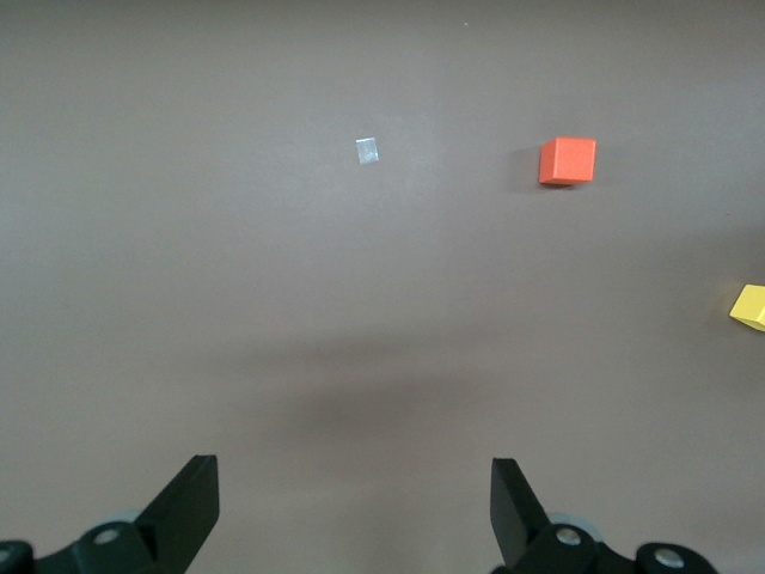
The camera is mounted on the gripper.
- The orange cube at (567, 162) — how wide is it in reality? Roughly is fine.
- 0.06 m.
